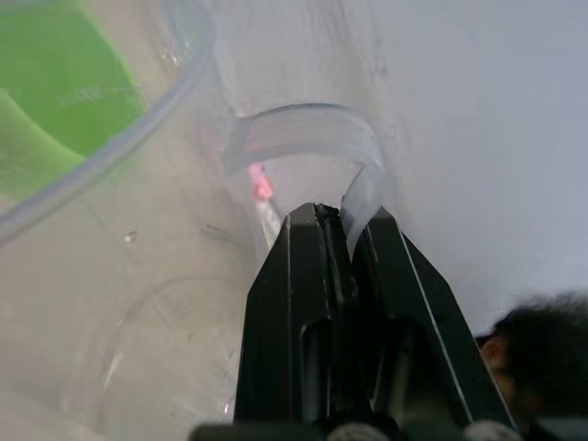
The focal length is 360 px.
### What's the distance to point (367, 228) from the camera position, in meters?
It's 0.068 meters away.

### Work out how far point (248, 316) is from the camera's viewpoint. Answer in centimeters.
Maybe 6.2 centimeters.

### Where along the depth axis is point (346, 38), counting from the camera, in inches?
It's 22.1 inches away.

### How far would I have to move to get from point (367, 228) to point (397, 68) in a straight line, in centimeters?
About 59.3 centimeters.

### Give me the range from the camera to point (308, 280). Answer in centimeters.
Point (308, 280) sits about 6.1 centimeters away.

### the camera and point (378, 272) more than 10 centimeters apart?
No

